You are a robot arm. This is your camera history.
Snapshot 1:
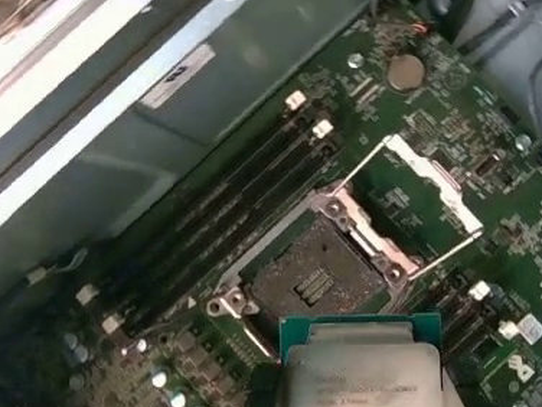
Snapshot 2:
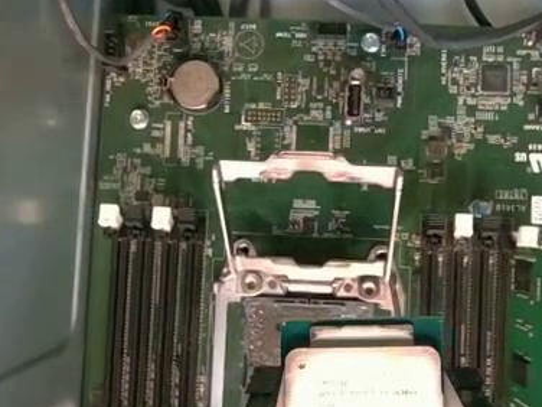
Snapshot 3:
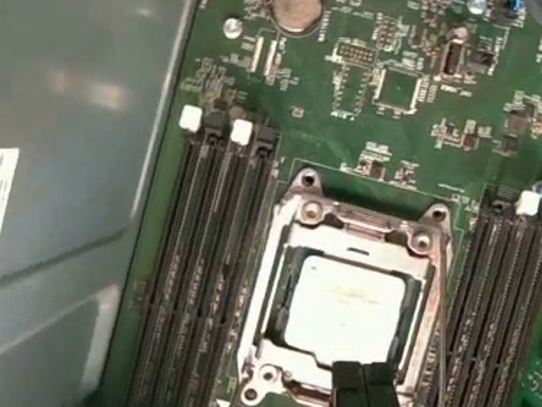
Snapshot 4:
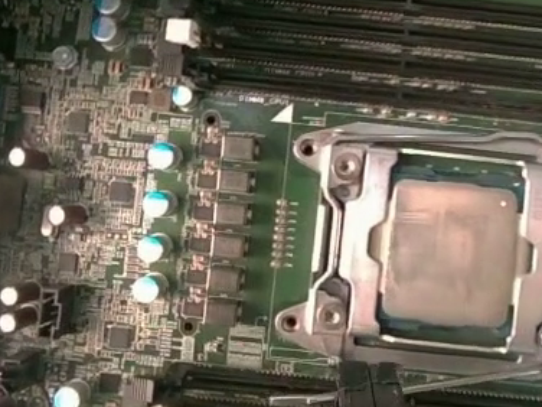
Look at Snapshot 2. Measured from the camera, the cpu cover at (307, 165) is 23.0 centimetres away.
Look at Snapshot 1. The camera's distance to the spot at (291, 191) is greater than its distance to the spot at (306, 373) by 14.7 centimetres.
